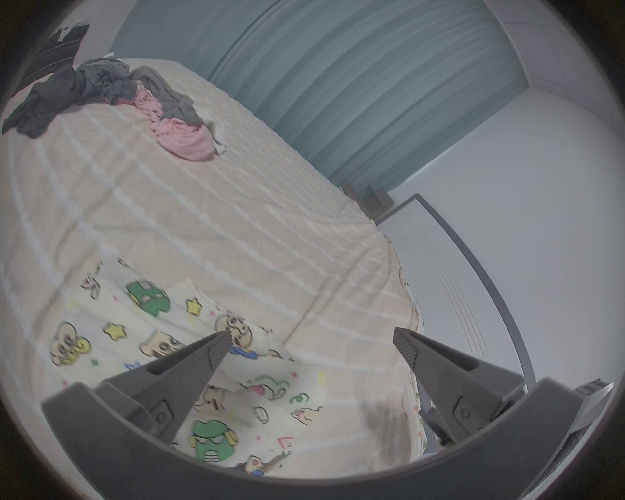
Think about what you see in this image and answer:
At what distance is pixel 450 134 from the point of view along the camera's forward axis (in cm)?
104.6

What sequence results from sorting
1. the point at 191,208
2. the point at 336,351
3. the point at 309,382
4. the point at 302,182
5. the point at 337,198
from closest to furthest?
1. the point at 309,382
2. the point at 191,208
3. the point at 336,351
4. the point at 302,182
5. the point at 337,198

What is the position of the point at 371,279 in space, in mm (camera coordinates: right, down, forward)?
(196, 98, 533)

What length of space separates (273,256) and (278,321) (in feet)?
0.453

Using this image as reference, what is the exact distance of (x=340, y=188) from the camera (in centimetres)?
149.3

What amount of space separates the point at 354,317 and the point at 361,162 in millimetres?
1360

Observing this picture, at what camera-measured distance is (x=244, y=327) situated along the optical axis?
0.200m

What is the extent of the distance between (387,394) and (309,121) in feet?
5.054

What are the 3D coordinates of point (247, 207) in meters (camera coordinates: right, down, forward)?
(-0.152, -0.100, 0.375)

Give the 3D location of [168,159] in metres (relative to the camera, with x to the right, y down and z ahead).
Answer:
(-0.306, -0.193, 0.264)

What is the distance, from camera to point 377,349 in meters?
0.393

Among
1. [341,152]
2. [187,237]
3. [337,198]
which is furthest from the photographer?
[341,152]

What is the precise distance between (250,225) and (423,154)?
1643 mm

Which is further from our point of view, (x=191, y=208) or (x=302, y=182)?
(x=302, y=182)

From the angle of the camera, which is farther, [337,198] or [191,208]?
[337,198]

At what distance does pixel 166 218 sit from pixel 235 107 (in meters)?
0.879

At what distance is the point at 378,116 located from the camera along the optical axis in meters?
1.017

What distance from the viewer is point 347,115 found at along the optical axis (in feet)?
3.392

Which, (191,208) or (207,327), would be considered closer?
(207,327)

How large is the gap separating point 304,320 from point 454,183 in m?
1.367

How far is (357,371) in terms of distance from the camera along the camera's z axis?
0.326 m

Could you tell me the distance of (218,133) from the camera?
0.376 m

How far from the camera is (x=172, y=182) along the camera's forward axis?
0.827 ft
